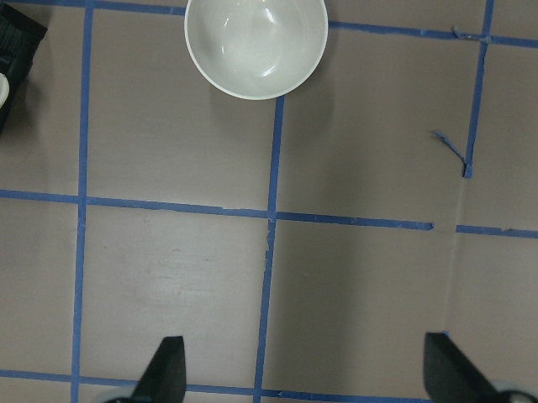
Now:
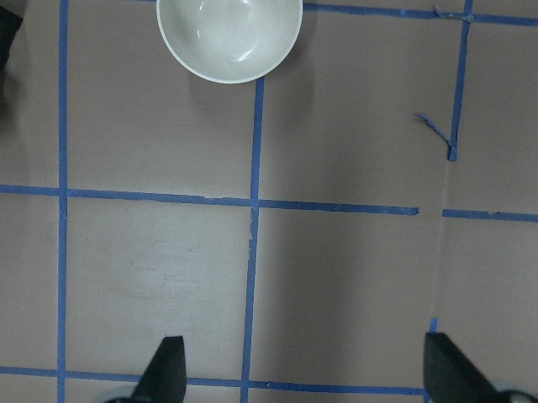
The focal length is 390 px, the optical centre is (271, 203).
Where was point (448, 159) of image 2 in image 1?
[463, 176]
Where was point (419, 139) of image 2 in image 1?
[434, 156]
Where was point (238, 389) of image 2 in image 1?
[250, 397]
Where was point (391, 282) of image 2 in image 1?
[403, 295]
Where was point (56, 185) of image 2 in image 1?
[76, 193]
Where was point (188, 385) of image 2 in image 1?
[198, 390]
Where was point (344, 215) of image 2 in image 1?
[359, 229]
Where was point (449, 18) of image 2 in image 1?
[467, 39]
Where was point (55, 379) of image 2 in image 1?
[68, 384]
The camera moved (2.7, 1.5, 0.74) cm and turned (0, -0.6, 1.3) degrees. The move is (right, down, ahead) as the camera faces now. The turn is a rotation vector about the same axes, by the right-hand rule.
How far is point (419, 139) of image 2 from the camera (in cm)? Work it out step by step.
In image 1: (434, 156)
Lens distortion: small
With the camera's turn undone = (434, 156) rotated by (0, 0.6, -1.3) degrees = (438, 152)
Parallax in x = 438 − 419 = 19 px
Pixels from centre = 438 − 271 = 167 px
Depth = (focal length × move right − pixels from centre × move ahead) / parallax = (390 × 2.7 − 167 × 0.74) / 19 = (1053 − 123.58) / 19 = 929.42 / 19 = 48.9 cm
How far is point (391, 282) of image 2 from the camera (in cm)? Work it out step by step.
In image 1: (403, 295)
Lens distortion: small
With the camera's turn undone = (403, 295) rotated by (0, 0.6, -1.3) degrees = (410, 292)
Parallax in x = 410 − 391 = 19 px
Pixels from centre = 410 − 271 = 139 px
Depth = (focal length × move right − pixels from centre × move ahead) / parallax = (390 × 2.7 − 139 × 0.74) / 19 = (1053 − 102.86) / 19 = 950.14 / 19 = 50.0 cm
